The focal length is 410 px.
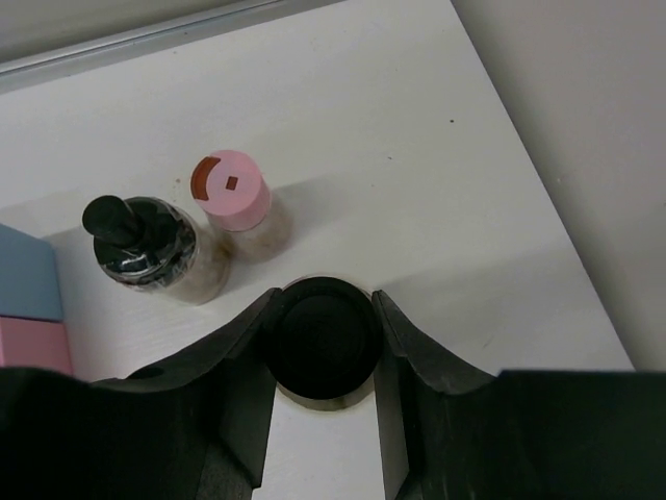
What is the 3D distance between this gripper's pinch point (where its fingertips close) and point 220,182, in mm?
149

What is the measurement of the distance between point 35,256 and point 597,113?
0.467m

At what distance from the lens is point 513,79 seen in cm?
40.6

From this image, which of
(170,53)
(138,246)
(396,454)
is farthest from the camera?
(170,53)

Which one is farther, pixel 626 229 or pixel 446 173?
pixel 446 173

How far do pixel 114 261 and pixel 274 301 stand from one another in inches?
6.80

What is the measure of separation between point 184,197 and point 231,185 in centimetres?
13.3

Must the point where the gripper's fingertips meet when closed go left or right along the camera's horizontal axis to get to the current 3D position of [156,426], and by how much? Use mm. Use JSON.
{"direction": "left", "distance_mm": 18}

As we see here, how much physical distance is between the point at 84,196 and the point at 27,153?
7.5 centimetres

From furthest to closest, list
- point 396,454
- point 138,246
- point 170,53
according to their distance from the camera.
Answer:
point 170,53 > point 138,246 > point 396,454

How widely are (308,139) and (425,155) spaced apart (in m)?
0.112

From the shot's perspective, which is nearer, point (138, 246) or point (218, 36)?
point (138, 246)

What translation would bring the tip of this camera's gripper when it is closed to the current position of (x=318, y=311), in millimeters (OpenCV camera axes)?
(0, -2, -41)

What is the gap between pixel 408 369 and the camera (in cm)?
7.7

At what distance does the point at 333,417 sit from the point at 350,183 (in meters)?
0.203

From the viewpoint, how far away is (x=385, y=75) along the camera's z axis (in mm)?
411

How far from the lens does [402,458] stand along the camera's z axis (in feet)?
0.226

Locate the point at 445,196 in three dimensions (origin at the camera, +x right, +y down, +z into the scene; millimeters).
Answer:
(96, -47, 379)

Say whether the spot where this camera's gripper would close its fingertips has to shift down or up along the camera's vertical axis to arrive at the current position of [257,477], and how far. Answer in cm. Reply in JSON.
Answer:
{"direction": "down", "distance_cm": 4.1}

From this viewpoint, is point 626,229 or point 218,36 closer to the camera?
point 626,229

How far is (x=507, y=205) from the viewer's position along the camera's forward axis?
1.240 feet

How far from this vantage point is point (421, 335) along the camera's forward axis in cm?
10.0

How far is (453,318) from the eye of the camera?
35.1cm

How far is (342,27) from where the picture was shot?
426 millimetres

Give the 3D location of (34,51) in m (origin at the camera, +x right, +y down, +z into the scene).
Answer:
(-0.326, -0.207, 0.429)

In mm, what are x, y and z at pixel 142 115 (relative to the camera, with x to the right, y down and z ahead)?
(-195, -129, 395)

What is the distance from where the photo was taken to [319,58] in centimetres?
41.5
